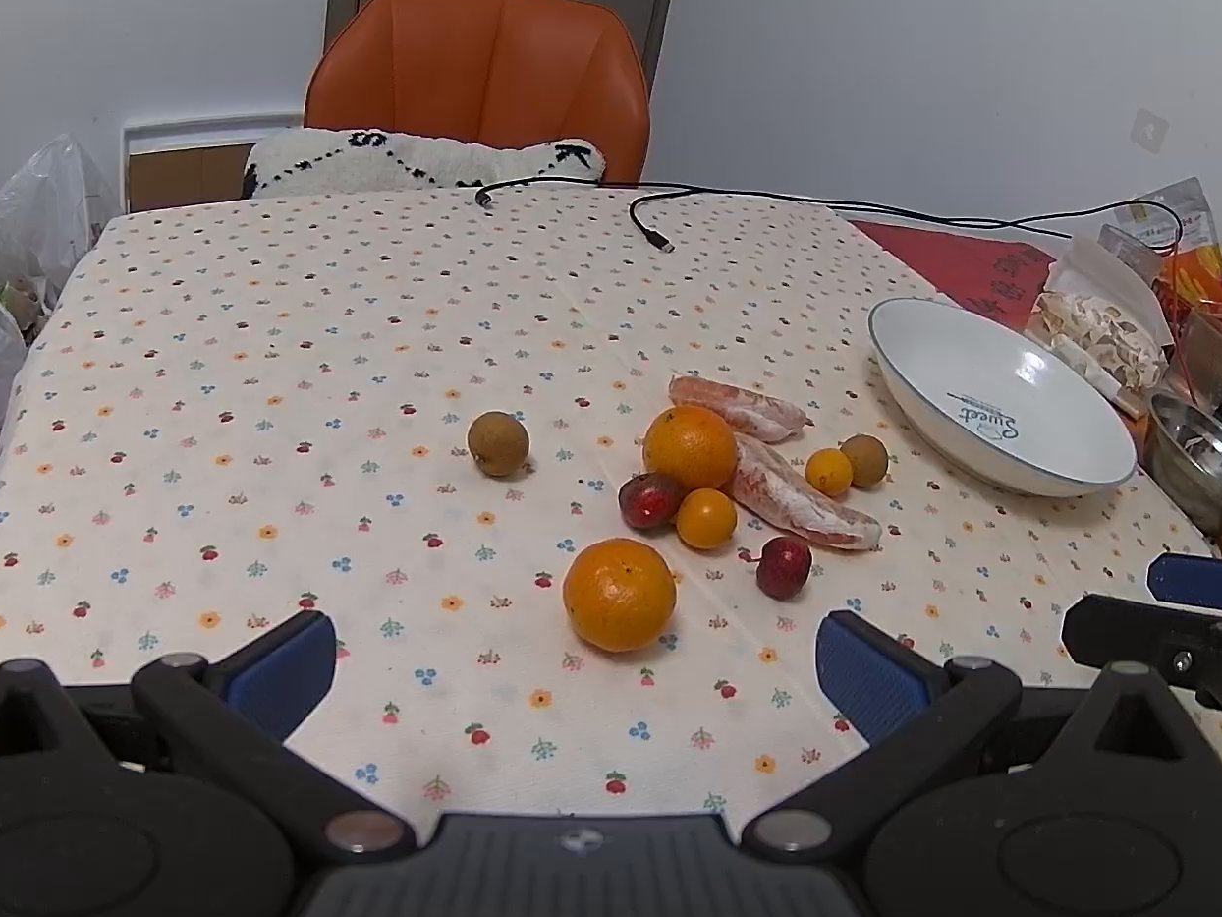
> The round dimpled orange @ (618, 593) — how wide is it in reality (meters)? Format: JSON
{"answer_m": 0.040}
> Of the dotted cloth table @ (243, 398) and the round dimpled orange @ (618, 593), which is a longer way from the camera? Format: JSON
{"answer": "dotted cloth table"}
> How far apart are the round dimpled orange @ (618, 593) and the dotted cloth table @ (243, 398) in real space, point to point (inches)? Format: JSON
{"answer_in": 8.4}
